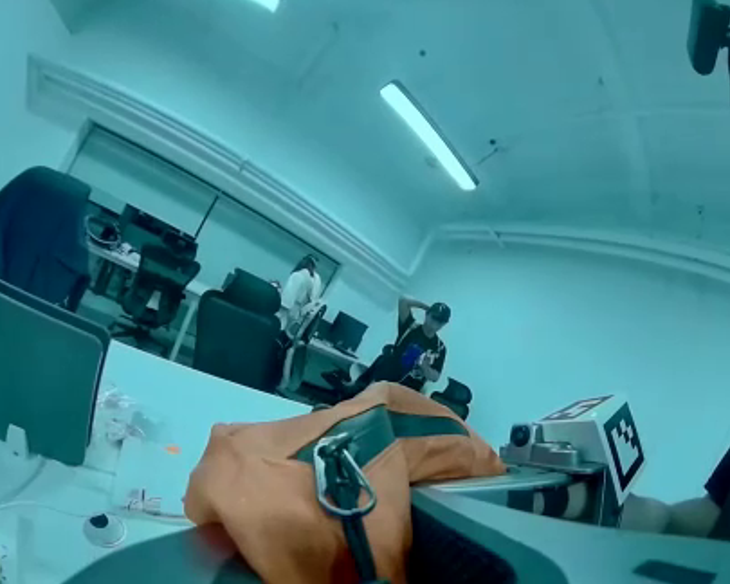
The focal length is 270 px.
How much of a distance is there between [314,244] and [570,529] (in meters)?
3.519

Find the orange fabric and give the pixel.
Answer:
(278,520)

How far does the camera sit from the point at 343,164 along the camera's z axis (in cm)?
303.1

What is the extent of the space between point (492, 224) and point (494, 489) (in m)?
3.098

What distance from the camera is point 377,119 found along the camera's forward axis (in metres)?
2.628

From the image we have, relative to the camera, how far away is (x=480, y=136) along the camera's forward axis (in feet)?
7.696

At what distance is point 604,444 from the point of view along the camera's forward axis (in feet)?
0.402

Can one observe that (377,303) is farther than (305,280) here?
Yes

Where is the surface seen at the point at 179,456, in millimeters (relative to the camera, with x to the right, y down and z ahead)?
(-398, 320, 440)

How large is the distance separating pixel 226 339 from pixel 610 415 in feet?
4.684

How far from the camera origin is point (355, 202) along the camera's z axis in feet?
10.213

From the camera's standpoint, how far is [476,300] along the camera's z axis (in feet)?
8.576

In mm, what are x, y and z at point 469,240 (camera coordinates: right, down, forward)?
(1206, -633, 3112)

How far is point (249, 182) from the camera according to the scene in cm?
283.7

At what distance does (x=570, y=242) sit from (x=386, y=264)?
1986mm

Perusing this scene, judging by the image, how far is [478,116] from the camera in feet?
7.201

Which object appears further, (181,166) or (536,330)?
(181,166)

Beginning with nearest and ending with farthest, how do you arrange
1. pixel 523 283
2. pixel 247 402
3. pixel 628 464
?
pixel 628 464
pixel 247 402
pixel 523 283
